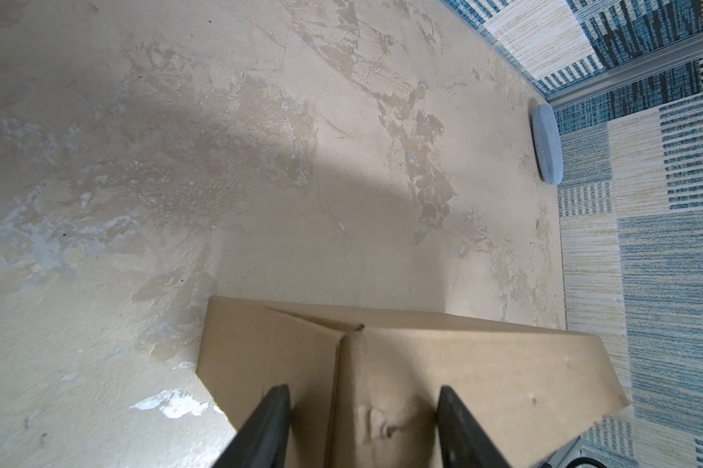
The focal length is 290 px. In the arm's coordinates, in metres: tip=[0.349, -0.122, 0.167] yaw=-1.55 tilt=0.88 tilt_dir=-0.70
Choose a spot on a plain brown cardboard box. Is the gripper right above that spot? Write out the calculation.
Plain brown cardboard box: at (364, 365)
Where the gripper would land: (357, 404)
Error right in the image ≈ -0.007 m (measured in the arm's xy plane; from this camera angle, the point appears right of the landing spot)
Error up in the image ≈ 0.015 m
Image right, in the arm's axes = (cos(yaw), sin(yaw)) = (cos(-1.55), sin(-1.55)) = (0.021, -1.000)
Image up, in the arm's axes = (-sin(yaw), cos(yaw)) = (1.000, 0.021)
Move = error right · image right + error up · image up = -0.007 · (0.021, -1.000) + 0.015 · (1.000, 0.021) = (0.015, 0.007) m
New position = tip + move = (0.349, -0.122) + (0.015, 0.007) = (0.364, -0.115) m
Distance to move = √(0.015² + 0.007²) = 0.017 m
Lined up (within 0.02 m)? 0.017 < 0.02, so yes
